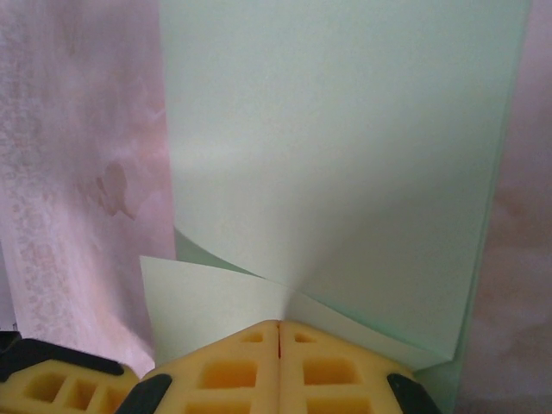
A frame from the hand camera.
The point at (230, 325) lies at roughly 11.3 cm from the camera.
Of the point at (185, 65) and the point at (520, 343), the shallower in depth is the point at (520, 343).
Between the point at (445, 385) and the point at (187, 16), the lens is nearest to the point at (445, 385).
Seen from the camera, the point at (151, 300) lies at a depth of 15.6 cm.
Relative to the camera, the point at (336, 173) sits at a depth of 7.4 cm.
